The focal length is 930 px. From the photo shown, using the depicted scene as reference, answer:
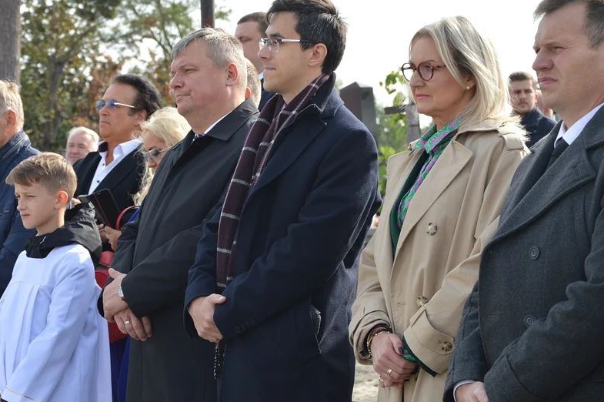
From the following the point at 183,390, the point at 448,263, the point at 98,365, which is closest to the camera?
the point at 448,263

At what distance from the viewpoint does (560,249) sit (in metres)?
2.43

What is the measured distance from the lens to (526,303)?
2.48 m

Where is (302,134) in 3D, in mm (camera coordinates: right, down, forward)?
(3, -241, 3368)

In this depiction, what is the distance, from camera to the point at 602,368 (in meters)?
2.38

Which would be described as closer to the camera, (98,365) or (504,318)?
(504,318)

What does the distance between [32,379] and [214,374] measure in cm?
92

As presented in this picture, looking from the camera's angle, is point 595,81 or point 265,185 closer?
point 595,81

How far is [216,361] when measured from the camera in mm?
3423

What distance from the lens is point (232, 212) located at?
3356mm

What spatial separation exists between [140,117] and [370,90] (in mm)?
3534

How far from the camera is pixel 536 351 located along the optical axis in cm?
233

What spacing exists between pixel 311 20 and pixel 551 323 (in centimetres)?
162

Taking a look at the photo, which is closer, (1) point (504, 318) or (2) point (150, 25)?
(1) point (504, 318)

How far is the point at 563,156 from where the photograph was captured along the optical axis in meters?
2.56

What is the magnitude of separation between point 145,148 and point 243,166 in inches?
61.4

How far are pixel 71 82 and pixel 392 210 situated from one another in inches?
1345

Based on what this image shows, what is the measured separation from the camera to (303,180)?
10.8ft

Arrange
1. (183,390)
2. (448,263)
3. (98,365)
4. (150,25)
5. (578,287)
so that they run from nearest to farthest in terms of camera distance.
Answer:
(578,287)
(448,263)
(183,390)
(98,365)
(150,25)

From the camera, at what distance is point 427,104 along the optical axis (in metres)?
3.20

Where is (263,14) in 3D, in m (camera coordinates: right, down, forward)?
(-0.22, -1.08, 5.37)

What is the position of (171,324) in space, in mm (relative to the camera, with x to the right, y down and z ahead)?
(-519, 490, 3684)

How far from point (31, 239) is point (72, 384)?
2.31 ft
